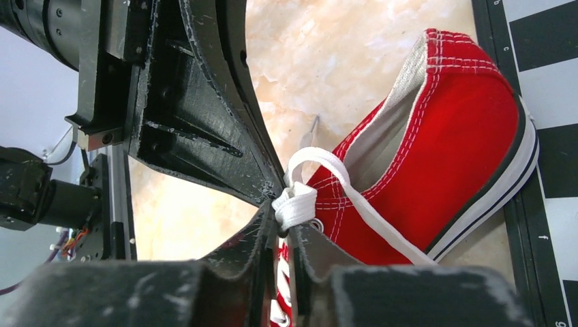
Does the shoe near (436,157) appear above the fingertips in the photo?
Yes.
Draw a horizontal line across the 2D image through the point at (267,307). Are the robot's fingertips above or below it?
Above.
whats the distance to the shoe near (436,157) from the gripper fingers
Roughly 3.0 inches.
